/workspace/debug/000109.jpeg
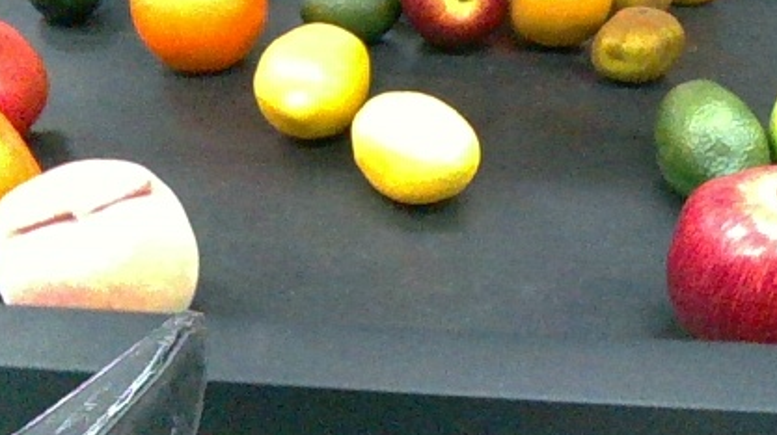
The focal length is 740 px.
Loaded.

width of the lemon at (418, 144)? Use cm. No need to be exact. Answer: 7 cm
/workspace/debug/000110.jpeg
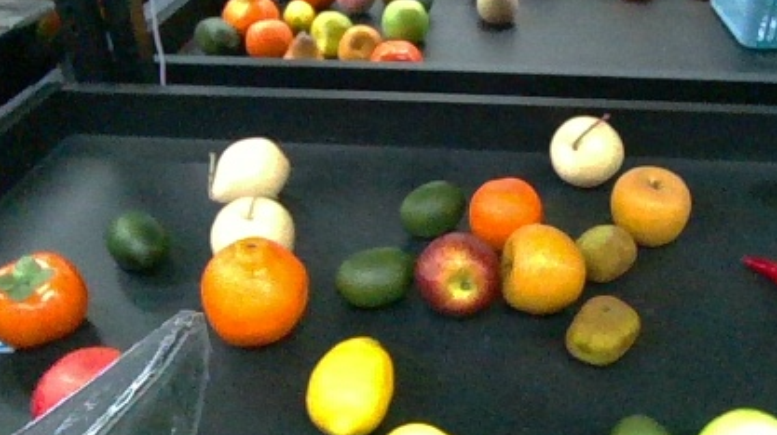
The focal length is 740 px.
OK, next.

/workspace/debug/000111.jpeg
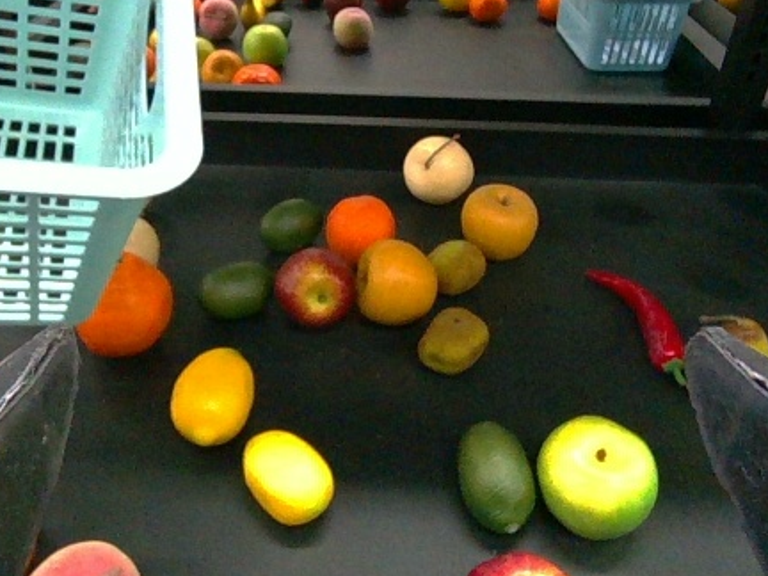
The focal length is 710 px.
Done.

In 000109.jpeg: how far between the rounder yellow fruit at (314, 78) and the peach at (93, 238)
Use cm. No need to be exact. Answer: That's roughly 20 cm.
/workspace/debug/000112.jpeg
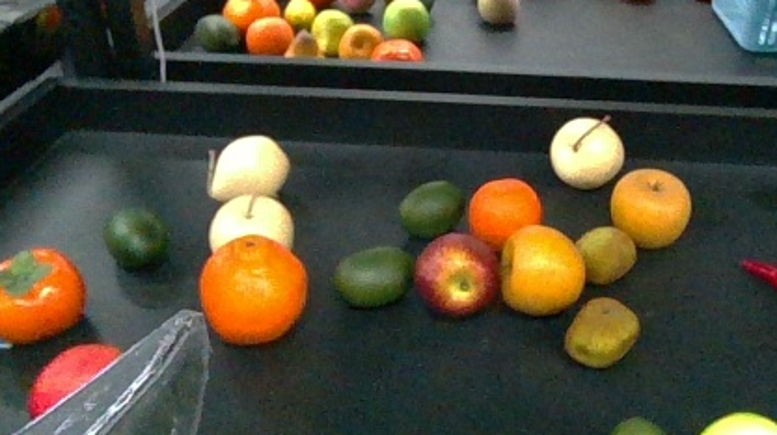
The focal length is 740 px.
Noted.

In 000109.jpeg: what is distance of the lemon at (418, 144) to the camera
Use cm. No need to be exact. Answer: Looks like 39 cm.
